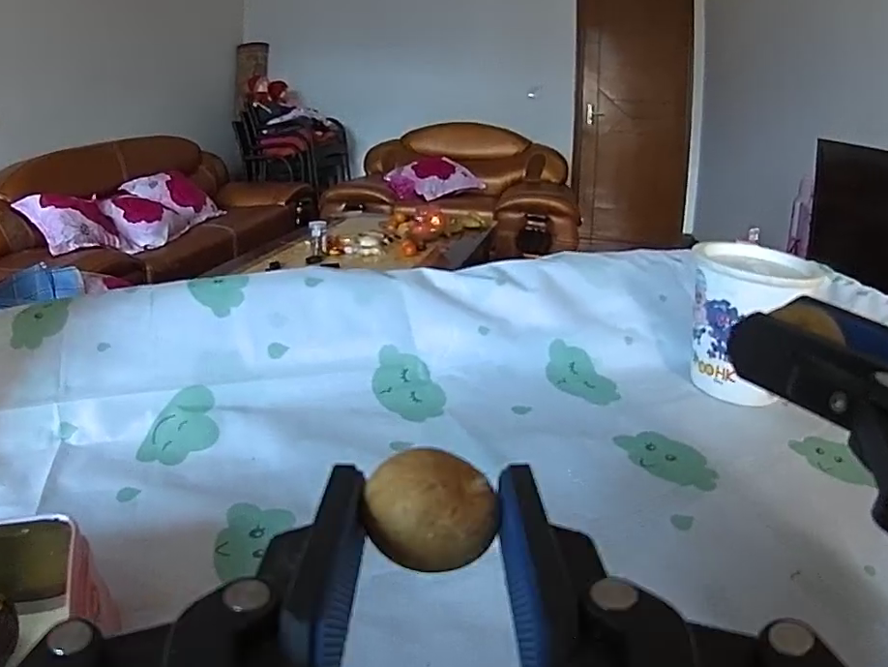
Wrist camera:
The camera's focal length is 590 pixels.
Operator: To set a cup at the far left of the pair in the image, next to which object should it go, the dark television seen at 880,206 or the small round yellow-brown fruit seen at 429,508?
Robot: the small round yellow-brown fruit
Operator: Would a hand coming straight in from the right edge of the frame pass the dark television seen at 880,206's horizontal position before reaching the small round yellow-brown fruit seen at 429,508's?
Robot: yes
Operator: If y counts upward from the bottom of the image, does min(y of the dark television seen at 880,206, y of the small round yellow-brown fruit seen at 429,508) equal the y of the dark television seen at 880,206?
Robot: no
